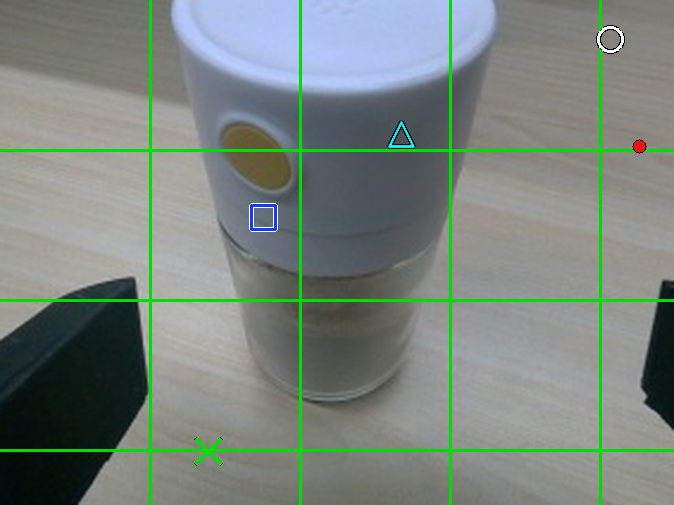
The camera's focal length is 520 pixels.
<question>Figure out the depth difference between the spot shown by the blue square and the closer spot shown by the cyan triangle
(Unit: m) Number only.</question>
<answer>0.020</answer>
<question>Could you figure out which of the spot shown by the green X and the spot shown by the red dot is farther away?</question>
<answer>spot shown by the red dot</answer>
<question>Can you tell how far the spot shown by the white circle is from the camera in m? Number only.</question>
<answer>0.403</answer>
